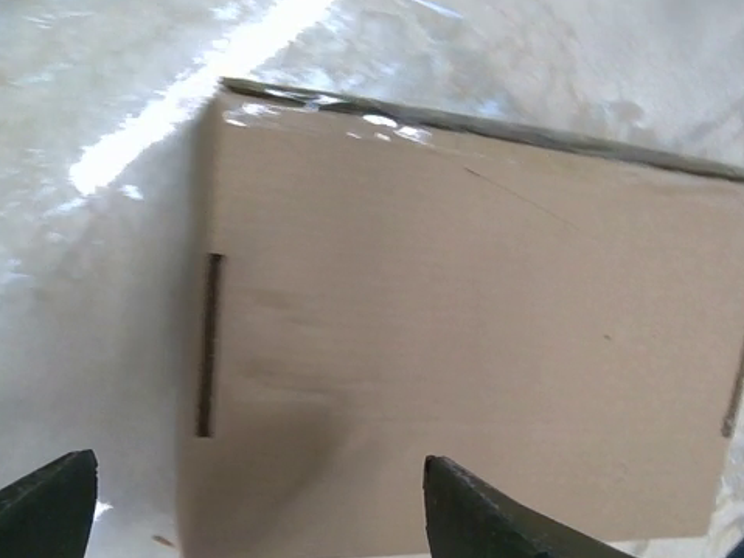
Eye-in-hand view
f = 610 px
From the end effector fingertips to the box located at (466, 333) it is 8 centimeters.
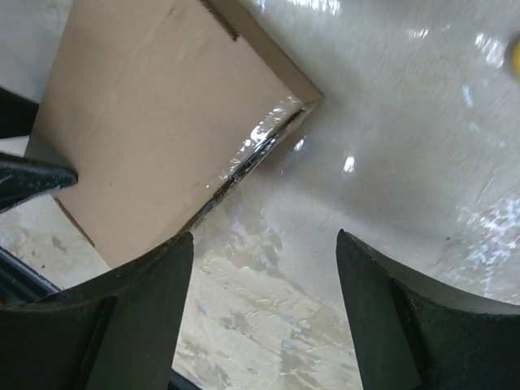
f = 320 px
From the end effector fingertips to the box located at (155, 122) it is 9 centimeters.
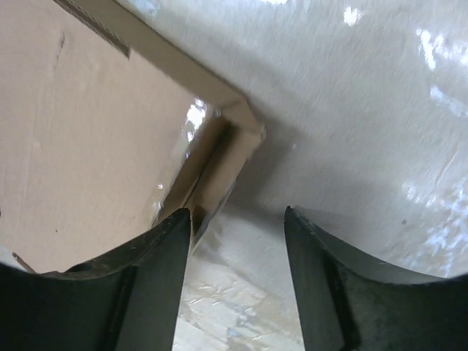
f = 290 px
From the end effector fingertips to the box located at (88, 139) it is 8 centimeters.
